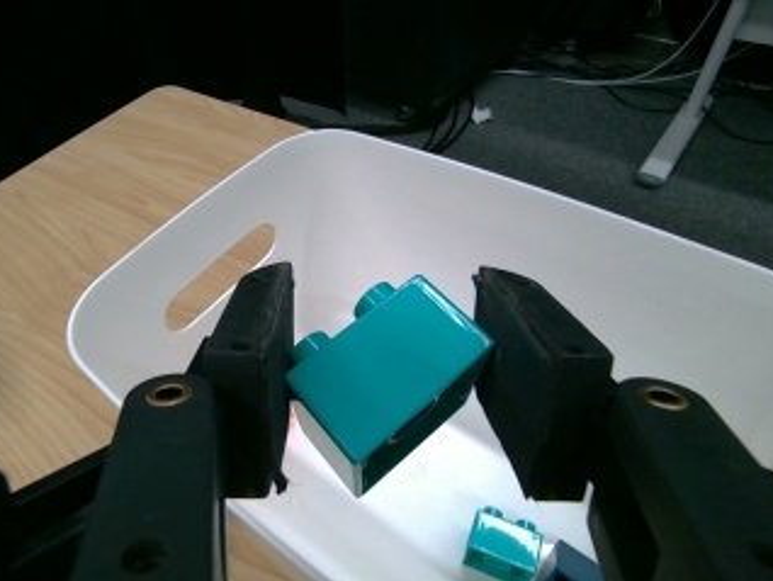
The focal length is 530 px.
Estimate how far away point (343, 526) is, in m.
0.290
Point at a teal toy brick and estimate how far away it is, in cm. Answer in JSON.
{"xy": [504, 543], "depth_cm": 24.6}
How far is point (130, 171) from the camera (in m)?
0.547
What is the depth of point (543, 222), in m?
0.246
